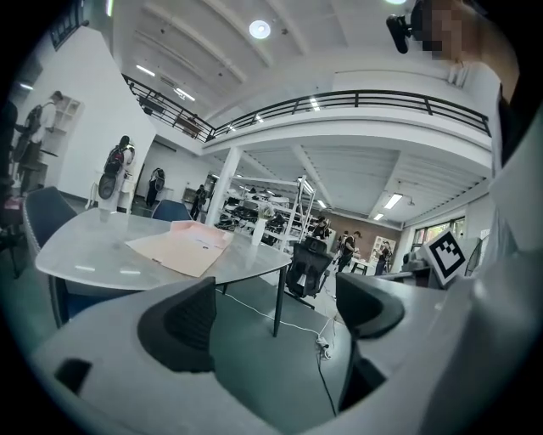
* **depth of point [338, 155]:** 2.38 m
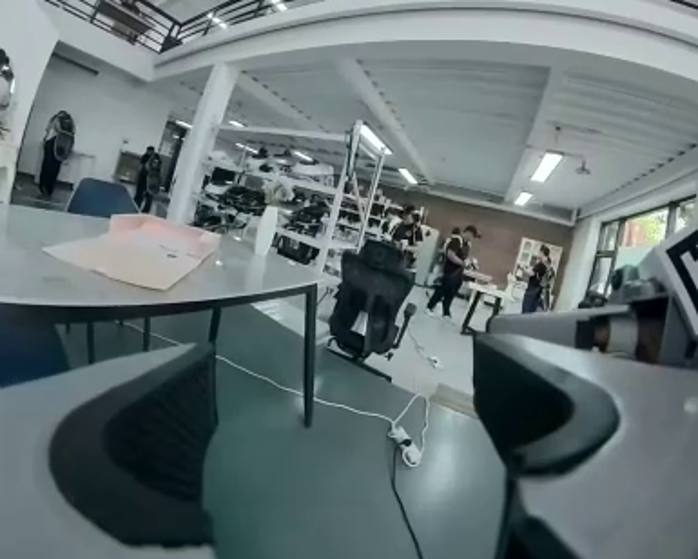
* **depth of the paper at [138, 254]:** 0.63 m
